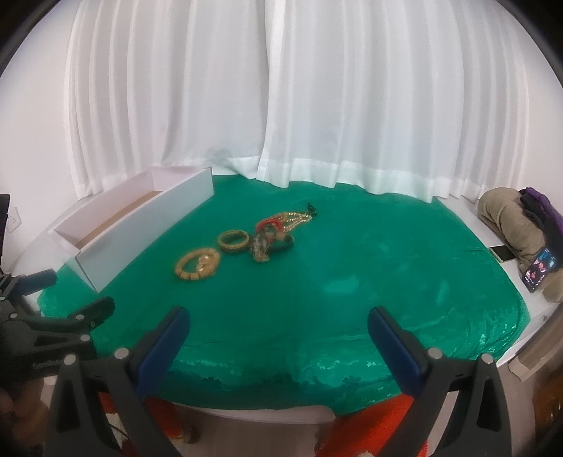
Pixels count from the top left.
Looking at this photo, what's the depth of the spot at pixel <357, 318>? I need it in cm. 30.3cm or so.
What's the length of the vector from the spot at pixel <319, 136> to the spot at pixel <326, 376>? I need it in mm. 714mm
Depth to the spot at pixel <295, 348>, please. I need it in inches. Somewhere near 10.4in.
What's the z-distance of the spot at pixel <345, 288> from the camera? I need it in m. Roughly 0.363m.
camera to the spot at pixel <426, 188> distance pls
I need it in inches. Approximately 25.7in.
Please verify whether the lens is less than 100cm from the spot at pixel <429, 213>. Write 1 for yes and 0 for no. 1
